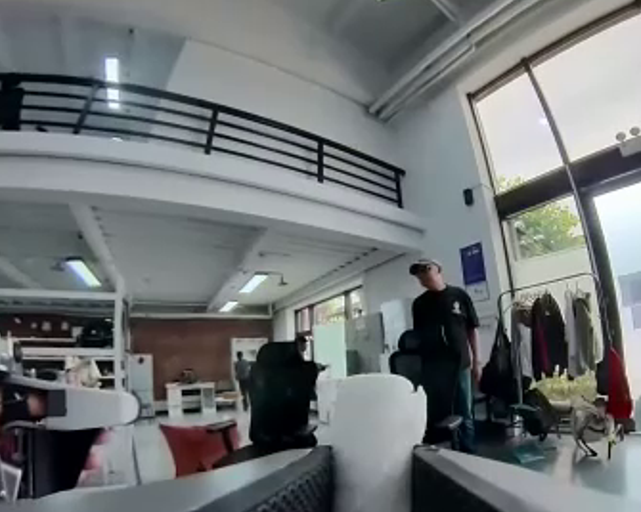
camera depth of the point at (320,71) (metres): 4.24
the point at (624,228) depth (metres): 1.92
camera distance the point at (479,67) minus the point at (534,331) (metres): 1.39
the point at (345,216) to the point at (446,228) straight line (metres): 1.36
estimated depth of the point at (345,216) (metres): 3.33
